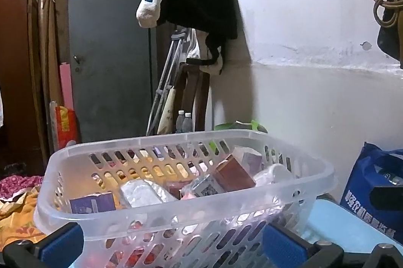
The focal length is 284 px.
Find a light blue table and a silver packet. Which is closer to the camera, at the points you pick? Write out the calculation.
Light blue table: pixel (359, 230), depth ≈ 35.4 cm
Silver packet: pixel (140, 194), depth ≈ 28.5 cm
Comparison: 28.5 < 35.4
Closer: silver packet
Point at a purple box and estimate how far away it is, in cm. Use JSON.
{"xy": [92, 203], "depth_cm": 28.8}
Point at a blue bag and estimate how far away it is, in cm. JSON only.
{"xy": [364, 181], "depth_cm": 59.6}
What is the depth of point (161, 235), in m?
0.21
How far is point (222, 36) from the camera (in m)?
1.20
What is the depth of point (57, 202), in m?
0.24
